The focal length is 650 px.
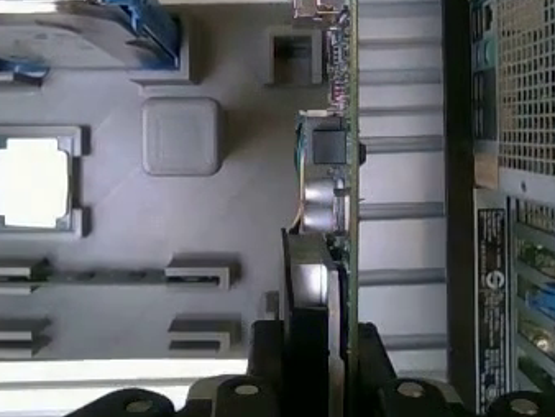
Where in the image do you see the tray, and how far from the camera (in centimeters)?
(122, 219), 38.0 centimeters

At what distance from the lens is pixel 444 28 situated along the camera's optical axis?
0.353 m

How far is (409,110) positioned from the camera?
37.8 cm

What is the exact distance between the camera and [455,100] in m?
0.358

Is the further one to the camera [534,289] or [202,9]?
[202,9]

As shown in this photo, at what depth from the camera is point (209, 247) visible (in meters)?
0.382

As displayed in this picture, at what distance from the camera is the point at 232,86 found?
1.214 ft

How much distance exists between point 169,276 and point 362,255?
0.113 metres

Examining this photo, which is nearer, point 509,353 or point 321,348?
point 321,348

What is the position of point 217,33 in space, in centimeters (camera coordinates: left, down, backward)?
(3.4, -10.1, -36.6)

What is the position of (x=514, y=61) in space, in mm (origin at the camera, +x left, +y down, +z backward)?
(-109, -67, -292)

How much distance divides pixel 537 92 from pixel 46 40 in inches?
8.32

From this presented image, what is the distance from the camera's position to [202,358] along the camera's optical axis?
38.9 centimetres

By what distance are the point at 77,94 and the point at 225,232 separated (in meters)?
0.117

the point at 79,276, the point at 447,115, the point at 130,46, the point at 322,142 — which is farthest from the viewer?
the point at 79,276

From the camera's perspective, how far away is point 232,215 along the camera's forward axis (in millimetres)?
380

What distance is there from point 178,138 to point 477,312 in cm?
21.9

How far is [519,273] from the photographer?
0.357m
